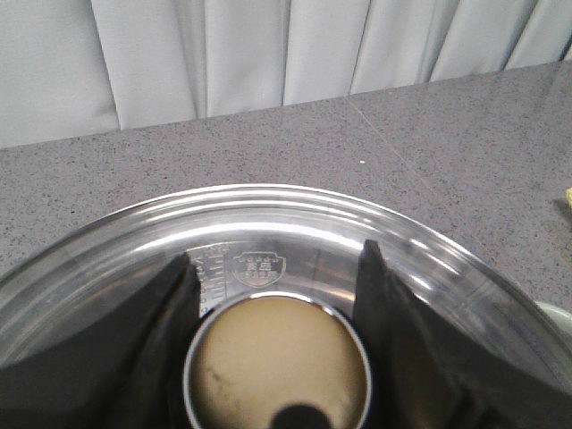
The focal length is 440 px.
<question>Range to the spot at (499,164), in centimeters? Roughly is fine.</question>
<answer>48 centimeters</answer>
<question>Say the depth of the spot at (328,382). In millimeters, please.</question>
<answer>91 millimeters</answer>
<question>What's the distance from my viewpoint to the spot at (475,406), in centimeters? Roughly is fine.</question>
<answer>6 centimeters</answer>
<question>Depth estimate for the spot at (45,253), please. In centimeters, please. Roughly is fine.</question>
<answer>18 centimeters</answer>
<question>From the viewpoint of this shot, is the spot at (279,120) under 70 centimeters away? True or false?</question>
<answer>true</answer>
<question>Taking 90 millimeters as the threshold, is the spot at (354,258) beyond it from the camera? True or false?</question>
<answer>true</answer>
